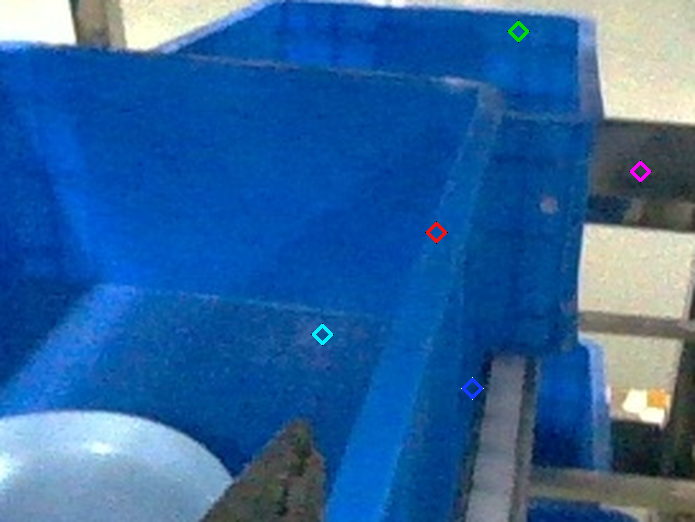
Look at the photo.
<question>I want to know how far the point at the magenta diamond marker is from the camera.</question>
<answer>1026 millimeters</answer>
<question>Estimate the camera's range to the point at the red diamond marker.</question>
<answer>414 millimeters</answer>
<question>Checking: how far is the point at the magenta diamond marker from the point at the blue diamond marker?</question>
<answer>533 millimeters</answer>
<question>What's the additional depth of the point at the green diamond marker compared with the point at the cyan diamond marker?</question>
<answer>335 millimeters</answer>
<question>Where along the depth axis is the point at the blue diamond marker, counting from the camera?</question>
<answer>574 millimeters</answer>
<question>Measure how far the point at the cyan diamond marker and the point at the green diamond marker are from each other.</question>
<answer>466 millimeters</answer>
